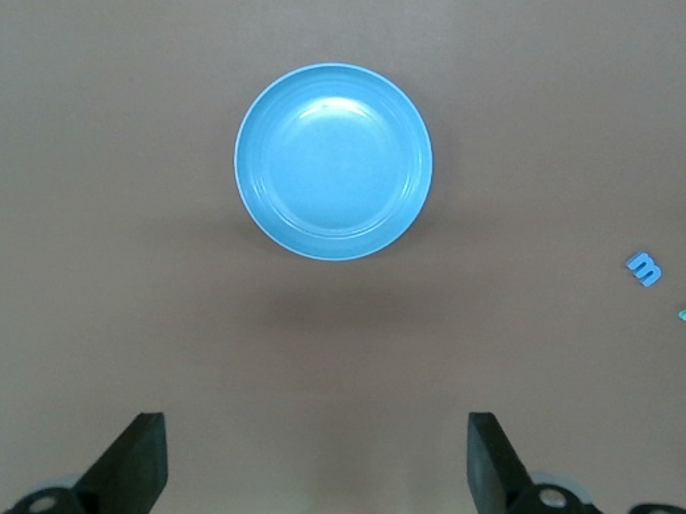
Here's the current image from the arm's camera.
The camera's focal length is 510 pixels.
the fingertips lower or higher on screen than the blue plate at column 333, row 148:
lower
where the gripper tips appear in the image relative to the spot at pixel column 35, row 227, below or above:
below
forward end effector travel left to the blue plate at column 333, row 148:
14.8 in
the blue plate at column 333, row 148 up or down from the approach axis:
up
